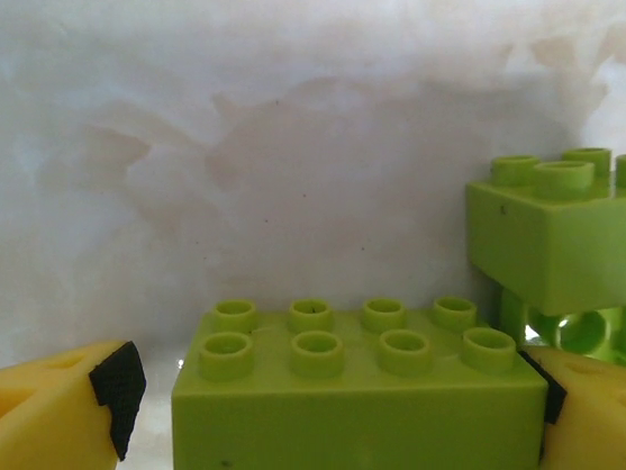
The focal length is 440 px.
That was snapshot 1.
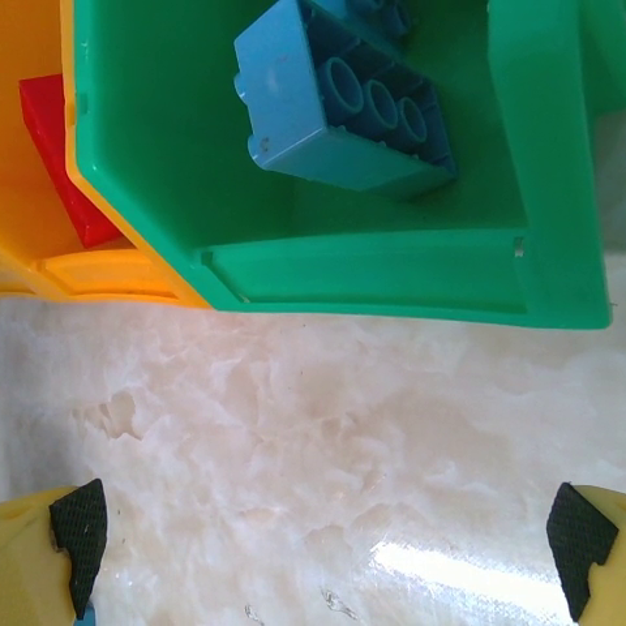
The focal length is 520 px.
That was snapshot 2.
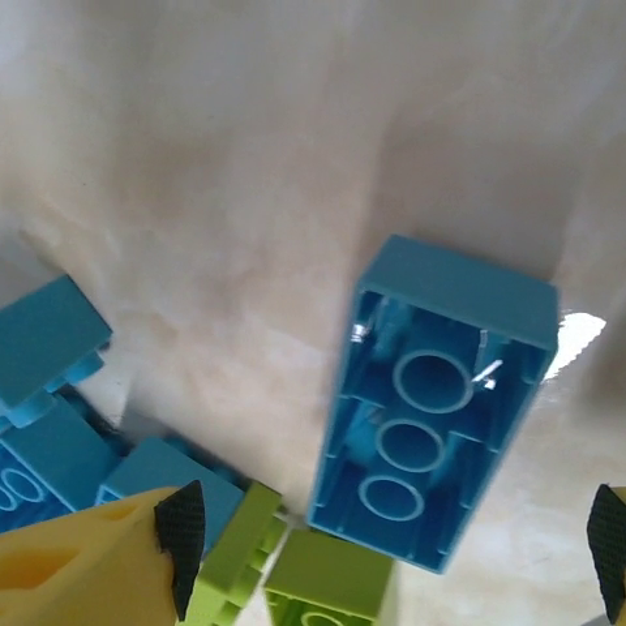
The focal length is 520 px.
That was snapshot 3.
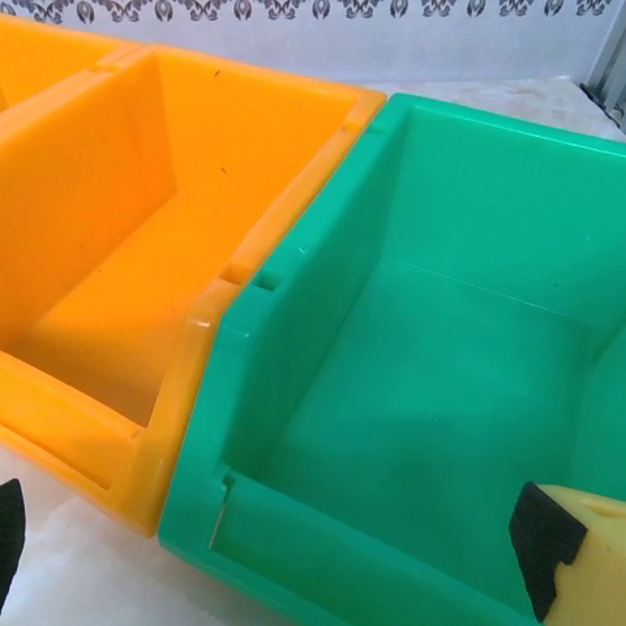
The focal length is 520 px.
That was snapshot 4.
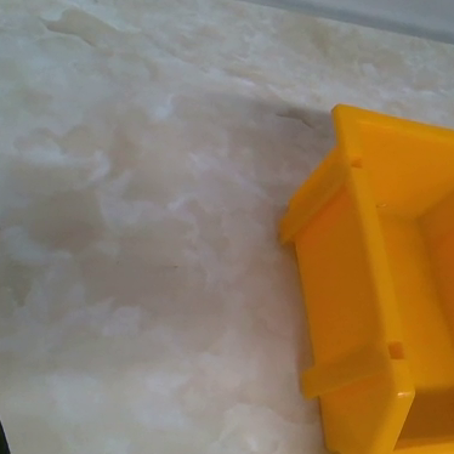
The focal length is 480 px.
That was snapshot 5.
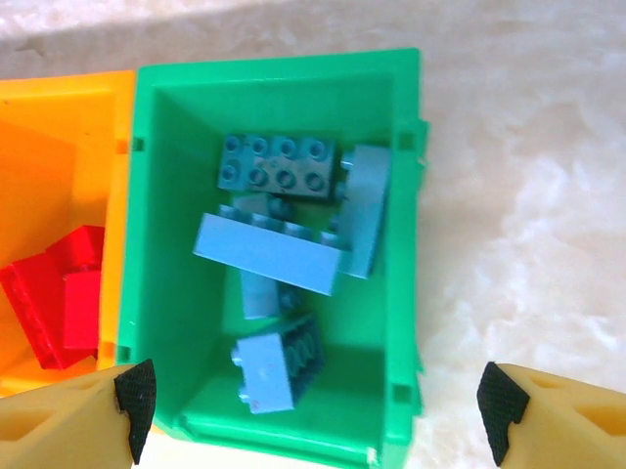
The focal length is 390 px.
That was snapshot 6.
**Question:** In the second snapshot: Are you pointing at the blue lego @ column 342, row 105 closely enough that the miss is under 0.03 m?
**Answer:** No

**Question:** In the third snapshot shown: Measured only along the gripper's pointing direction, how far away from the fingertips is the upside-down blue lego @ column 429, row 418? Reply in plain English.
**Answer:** Around 0.009 m forward.

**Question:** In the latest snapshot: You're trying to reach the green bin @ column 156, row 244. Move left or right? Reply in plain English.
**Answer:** The answer is left.

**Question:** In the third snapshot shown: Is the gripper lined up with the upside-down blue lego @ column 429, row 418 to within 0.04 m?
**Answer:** Yes

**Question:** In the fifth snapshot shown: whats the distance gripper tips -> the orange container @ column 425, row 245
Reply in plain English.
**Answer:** Around 0.262 m, I'd say.

